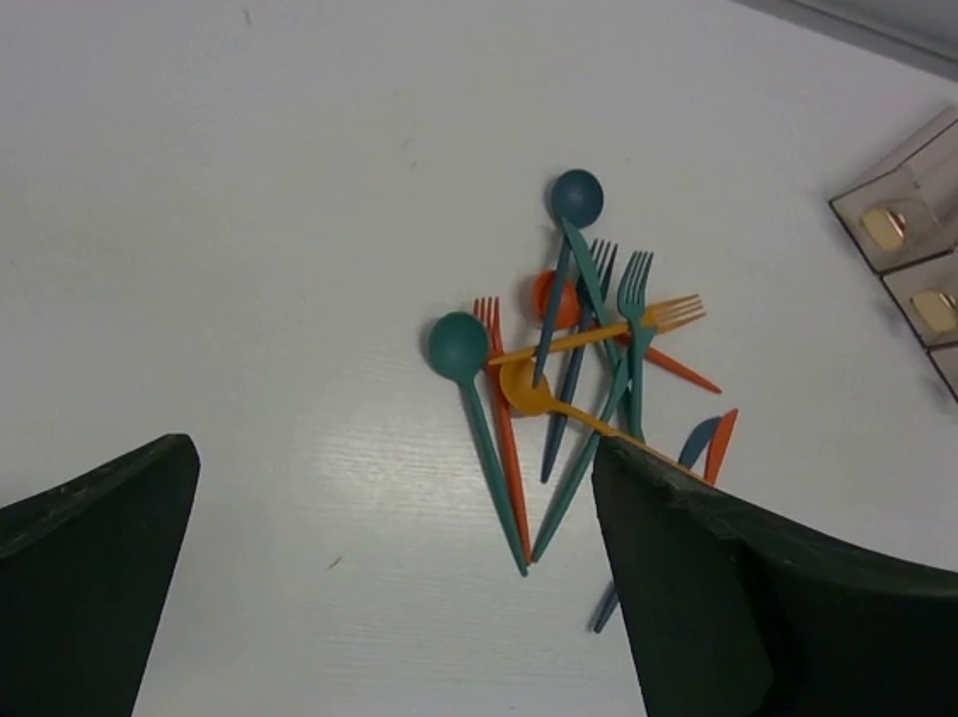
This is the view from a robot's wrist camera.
Operator: How far is the teal spoon located at (459,336) from where the picture was taken? Tell me briefly.
Robot: Depth: 0.431 meters.
Operator: Camera view: the teal spoon located at (459,336) left or right of the gripper? Tell me briefly.
Robot: Confirmed: right.
